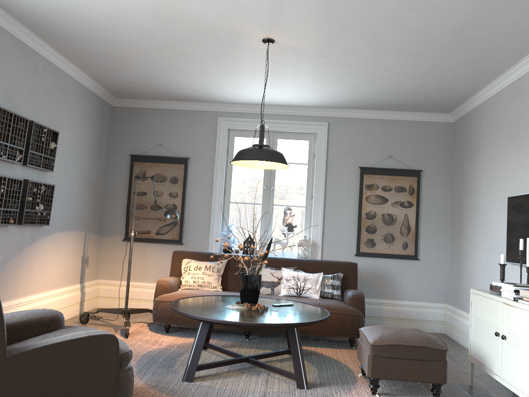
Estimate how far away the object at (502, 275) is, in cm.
340.1
